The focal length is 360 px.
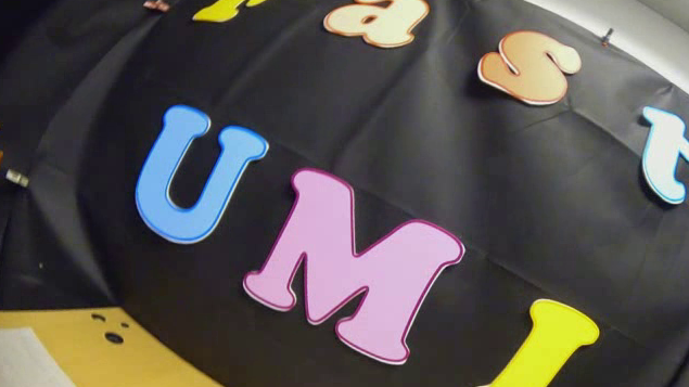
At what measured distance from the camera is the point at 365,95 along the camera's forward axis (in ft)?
2.167

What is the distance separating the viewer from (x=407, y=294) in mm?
582

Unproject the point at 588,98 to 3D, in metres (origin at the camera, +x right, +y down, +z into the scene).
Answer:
(0.476, -0.258, 0.576)

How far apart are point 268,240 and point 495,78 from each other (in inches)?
22.17

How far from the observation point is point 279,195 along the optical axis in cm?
66.8

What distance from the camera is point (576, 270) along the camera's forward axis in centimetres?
52.1

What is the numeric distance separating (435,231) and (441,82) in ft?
1.086

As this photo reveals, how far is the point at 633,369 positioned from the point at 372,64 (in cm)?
92.8

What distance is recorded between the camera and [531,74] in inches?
23.81

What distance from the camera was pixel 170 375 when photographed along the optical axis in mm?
647

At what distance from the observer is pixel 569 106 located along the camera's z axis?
0.577 metres

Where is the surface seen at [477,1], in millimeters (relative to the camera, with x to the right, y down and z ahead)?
(256, -539, 677)

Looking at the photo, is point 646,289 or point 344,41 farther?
point 344,41

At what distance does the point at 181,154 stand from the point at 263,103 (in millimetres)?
210

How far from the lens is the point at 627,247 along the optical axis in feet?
1.646

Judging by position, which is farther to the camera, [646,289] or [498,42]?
[498,42]

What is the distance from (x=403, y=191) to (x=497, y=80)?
31.5 cm

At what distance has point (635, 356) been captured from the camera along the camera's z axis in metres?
0.459

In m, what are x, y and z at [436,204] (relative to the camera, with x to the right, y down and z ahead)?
(0.161, 0.020, 0.597)

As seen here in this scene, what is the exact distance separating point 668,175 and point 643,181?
0.077m
